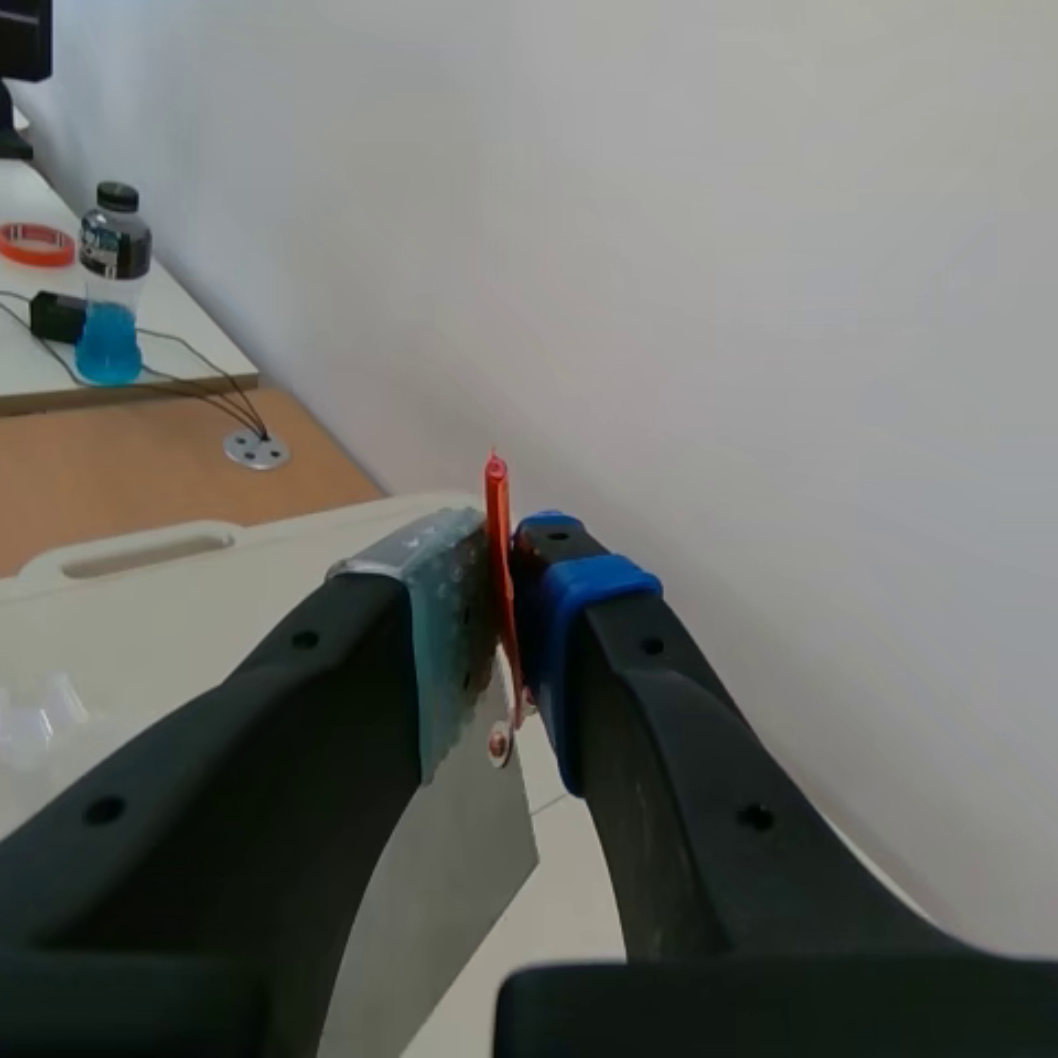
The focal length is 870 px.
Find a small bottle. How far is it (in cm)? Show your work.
Position in the image: (117, 243)
Edges: (110, 384), (118, 184)
Size in the image = √((118 - 110)² + (384 - 184)²) = 200 px
Actual size ≈ 22.8 cm
Depth = focal length × actual size / size in the image = 870 × 22.8 / 200 = 99.2 cm
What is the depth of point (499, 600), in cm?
12.7
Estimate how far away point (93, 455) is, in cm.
91.0
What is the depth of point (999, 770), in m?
0.614
